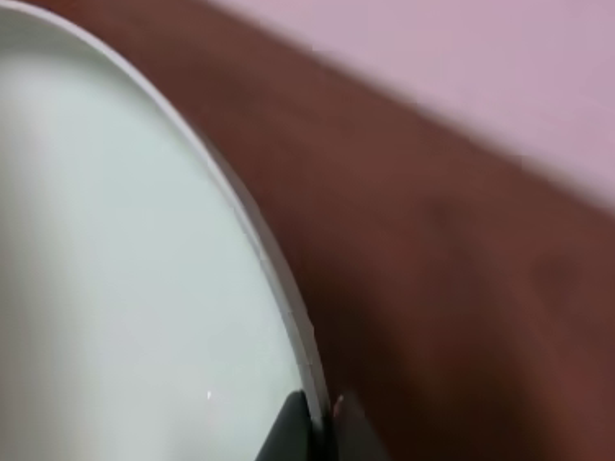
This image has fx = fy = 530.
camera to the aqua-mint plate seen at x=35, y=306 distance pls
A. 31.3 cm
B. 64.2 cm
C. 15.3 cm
C
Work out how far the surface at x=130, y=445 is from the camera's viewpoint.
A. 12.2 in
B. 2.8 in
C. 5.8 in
C
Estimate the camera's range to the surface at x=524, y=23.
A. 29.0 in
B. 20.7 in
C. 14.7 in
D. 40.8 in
C
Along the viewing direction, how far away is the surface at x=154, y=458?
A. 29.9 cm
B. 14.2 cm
B
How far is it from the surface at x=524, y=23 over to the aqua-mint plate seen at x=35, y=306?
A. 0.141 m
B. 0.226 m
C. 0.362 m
C
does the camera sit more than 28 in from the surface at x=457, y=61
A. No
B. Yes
A
